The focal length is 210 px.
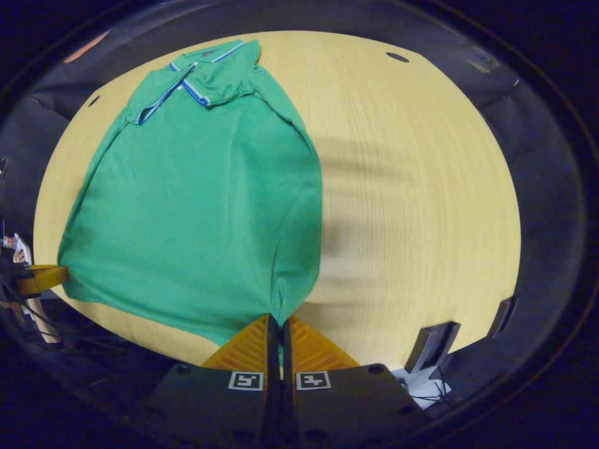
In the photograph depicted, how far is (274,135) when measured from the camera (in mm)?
194

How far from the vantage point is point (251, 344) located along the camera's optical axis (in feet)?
0.313

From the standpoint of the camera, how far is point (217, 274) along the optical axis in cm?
16.9

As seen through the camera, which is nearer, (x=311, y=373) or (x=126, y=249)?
(x=311, y=373)

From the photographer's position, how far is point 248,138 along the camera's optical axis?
0.192 metres

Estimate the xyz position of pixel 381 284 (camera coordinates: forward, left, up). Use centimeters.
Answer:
(17.2, -7.9, -6.3)

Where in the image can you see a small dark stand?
(431,347)

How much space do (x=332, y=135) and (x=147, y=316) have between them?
0.311m

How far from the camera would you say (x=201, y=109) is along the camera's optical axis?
0.199 meters

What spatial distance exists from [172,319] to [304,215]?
185mm

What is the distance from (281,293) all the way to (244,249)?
5.5 centimetres

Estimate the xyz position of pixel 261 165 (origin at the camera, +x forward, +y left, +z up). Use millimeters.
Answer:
(186, 36, 65)

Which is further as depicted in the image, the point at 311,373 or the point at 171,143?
the point at 171,143

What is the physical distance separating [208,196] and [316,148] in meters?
0.121

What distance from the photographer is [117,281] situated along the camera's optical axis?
0.160 meters

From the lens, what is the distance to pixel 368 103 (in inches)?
8.08

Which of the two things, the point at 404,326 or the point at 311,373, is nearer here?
the point at 311,373

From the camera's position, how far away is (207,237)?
17.5 cm
